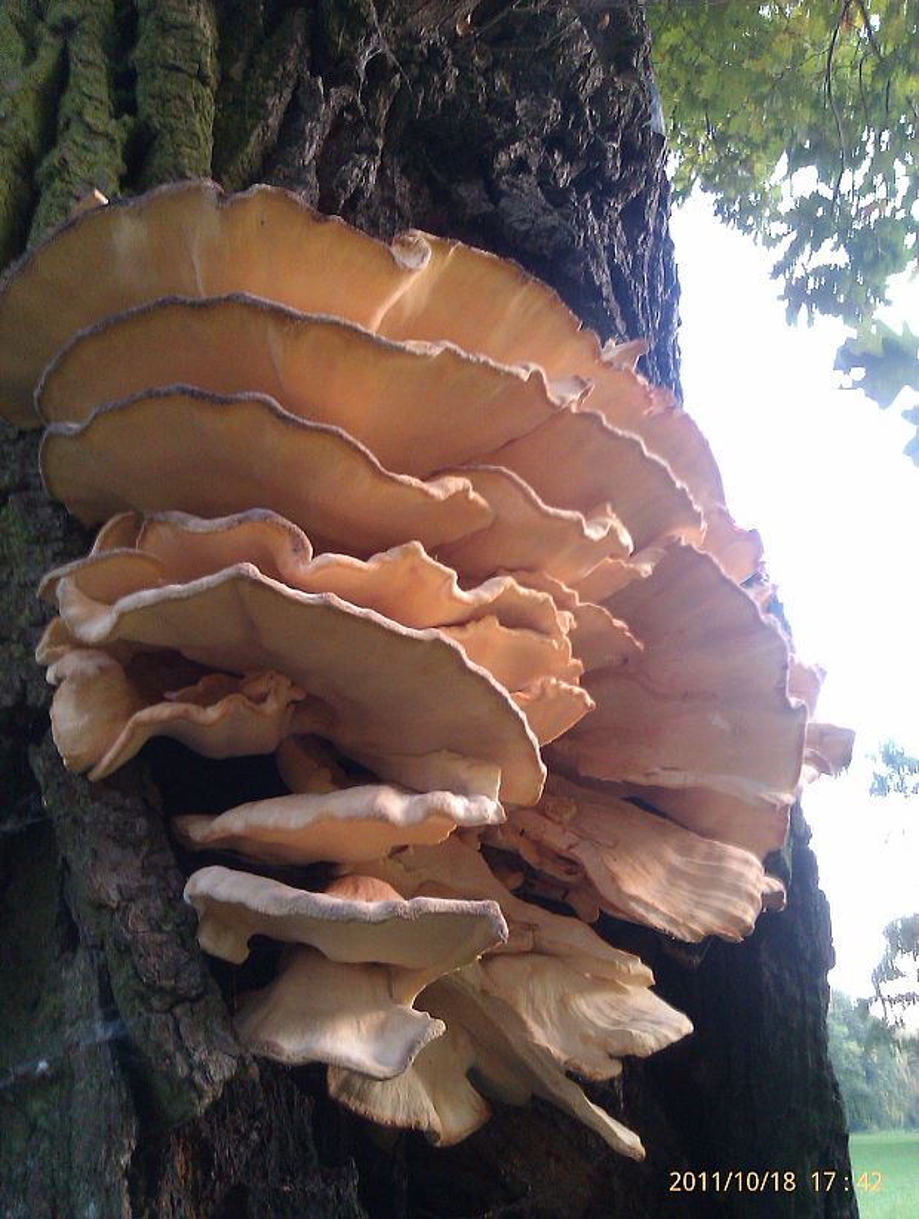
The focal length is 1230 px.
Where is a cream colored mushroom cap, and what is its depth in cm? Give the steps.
Position in the image: (307, 375)
Opposite edges: (71, 344), (569, 402)
Size in the image = √((569 - 71)² + (402 - 344)²) = 501 px
Actual size ≈ 25.0 cm
Depth = focal length · actual size / size in the image = 1230 · 25.0 / 501 = 61.4 cm
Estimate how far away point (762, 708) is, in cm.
73.1
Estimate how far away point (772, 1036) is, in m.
0.784
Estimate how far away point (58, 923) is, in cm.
59.6
